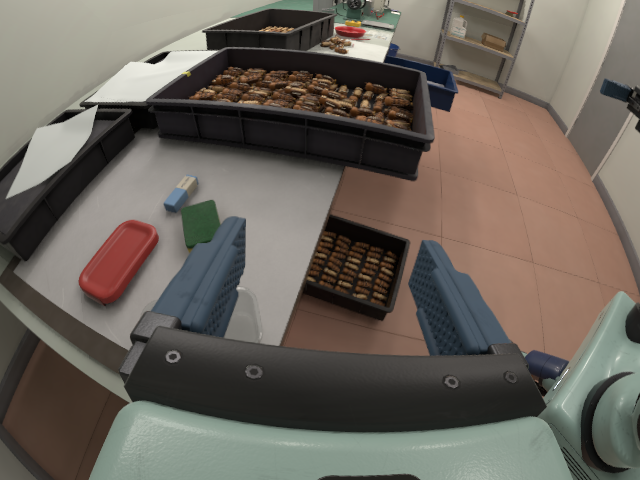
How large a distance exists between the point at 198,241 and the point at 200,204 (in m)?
0.09

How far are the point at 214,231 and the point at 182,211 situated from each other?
8.4cm

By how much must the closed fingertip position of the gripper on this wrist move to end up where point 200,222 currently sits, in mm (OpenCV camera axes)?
(-208, -36, 339)

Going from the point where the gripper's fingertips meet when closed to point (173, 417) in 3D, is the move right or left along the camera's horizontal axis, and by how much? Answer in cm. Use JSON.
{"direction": "left", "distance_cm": 3.2}

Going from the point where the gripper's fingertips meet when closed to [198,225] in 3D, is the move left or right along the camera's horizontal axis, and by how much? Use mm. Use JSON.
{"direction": "left", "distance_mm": 210}

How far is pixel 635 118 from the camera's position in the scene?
1487mm

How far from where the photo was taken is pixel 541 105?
314.7 centimetres

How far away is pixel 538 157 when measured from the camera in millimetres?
2234

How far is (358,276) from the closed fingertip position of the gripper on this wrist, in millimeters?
1205

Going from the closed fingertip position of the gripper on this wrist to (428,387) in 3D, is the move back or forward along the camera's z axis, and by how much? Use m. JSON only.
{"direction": "back", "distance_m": 0.095}

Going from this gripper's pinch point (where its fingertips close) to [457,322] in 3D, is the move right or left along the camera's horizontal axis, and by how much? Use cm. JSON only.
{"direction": "right", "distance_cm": 4.2}

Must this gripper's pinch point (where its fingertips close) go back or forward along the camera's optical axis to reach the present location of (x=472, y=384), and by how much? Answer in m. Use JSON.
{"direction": "back", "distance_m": 0.094}

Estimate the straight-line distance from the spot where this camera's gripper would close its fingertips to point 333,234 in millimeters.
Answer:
1325

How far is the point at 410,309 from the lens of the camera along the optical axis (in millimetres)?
1274

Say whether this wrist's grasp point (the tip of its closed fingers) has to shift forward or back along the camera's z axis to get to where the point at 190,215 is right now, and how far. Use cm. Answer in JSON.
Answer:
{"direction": "forward", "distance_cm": 34.7}

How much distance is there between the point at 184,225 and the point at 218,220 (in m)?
0.06

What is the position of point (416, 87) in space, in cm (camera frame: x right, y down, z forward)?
(29.9, -47.3, 84.1)

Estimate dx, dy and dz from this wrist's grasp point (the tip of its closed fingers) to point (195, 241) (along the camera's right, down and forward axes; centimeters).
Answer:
(-20.6, -0.4, 31.3)

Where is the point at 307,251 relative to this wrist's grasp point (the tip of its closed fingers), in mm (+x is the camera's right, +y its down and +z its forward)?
(-27, 12, 354)

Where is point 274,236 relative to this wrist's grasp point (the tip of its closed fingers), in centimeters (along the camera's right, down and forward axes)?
(-8.4, -1.3, 37.0)
